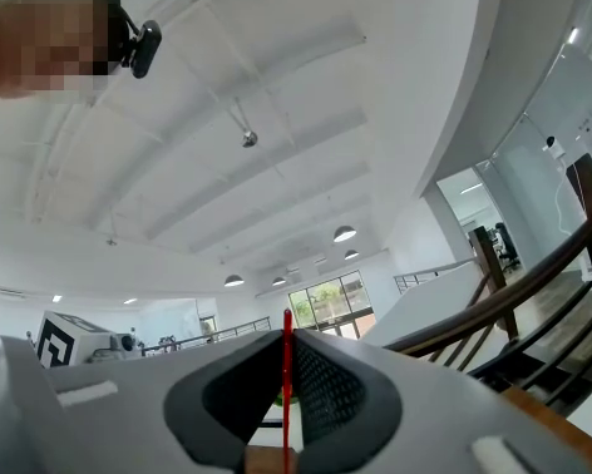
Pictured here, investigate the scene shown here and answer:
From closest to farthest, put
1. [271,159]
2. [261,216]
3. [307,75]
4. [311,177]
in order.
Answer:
1. [307,75]
2. [271,159]
3. [311,177]
4. [261,216]

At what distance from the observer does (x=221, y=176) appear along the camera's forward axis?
11.337 ft

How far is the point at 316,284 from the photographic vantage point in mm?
7041

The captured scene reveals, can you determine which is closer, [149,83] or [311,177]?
[149,83]

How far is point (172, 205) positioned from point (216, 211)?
3.420 feet

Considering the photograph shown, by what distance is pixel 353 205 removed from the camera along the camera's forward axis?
582.1 cm

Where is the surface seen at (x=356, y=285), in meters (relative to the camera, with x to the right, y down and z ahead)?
(2.283, 1.808, 6.809)

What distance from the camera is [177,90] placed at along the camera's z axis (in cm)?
171.6

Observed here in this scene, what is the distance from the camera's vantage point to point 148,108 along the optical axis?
5.641 ft

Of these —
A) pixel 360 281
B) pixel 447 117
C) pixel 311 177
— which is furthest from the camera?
pixel 360 281

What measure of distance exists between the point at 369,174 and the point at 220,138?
3.561 metres

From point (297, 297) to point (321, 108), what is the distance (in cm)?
617.5

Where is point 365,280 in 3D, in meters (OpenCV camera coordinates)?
(2.629, 1.631, 6.828)

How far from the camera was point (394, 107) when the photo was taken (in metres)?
2.029

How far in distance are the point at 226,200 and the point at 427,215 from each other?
13.661 ft

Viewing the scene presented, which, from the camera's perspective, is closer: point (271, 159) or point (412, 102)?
point (412, 102)

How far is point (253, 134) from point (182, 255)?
4772 mm

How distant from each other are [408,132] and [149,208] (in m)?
4.885

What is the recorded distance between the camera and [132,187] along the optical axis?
251.9cm

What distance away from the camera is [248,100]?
2.252 m

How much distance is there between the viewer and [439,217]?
2816 mm

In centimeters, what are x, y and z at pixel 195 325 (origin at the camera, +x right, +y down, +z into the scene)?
(-321.4, 284.7, 527.6)

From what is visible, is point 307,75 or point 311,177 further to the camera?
point 311,177
